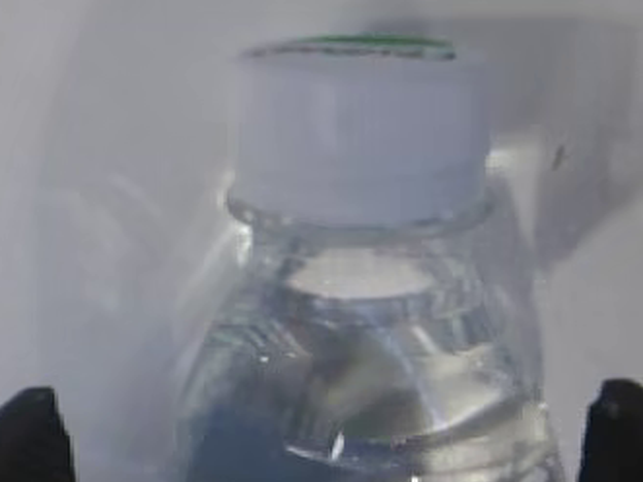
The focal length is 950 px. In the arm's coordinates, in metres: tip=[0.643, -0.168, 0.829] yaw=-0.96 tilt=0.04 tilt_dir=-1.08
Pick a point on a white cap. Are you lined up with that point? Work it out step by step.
White cap: pixel (360, 127)
Where the gripper would land: (309, 281)
Offset right in the picture: about 0.008 m
Offset up in the picture: about 0.025 m
Picture right, in the arm's axes = (cos(yaw), sin(yaw)) = (cos(-0.96), sin(-0.96)) = (0.574, -0.819)
Picture up, in the arm's axes = (-sin(yaw), cos(yaw)) = (0.819, 0.574)
Move = offset right * picture right + offset up * picture up = 0.008 * (0.574, -0.819) + 0.025 * (0.819, 0.574) = (0.025, 0.008) m
Target = tip + move = (0.643, -0.168) + (0.025, 0.008) = (0.668, -0.160) m
Length of the move = sqrt(0.025^2 + 0.008^2) = 0.026 m
Lined up (within 0.02 m)? 0.026 >= 0.02, so no
